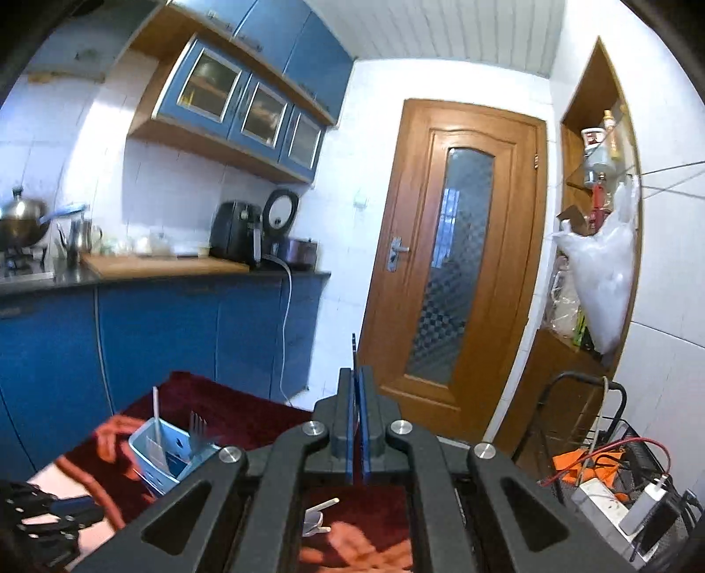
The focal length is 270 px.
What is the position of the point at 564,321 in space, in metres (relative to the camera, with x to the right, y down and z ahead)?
(0.863, 0.062, 0.856)

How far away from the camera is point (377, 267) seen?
1450mm

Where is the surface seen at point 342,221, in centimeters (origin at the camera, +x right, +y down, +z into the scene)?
(-6.3, -48.9, 152.5)

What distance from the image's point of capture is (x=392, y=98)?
130.7cm

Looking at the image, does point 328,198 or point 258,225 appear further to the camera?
point 328,198

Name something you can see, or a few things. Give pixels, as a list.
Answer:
- metal fork (354,348)

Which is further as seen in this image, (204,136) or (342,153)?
(342,153)

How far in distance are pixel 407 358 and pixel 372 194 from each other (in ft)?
3.072

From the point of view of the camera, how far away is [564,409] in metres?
0.604

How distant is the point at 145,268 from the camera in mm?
587

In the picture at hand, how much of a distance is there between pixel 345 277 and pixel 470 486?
4.971 ft

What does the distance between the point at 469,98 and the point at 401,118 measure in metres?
0.452

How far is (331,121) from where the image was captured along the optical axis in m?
1.392

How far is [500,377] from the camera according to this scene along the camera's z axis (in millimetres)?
1252

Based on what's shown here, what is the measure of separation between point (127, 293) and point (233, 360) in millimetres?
565

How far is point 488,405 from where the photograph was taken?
128.4 centimetres

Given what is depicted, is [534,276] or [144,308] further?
[534,276]

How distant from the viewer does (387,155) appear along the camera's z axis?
137.5 centimetres
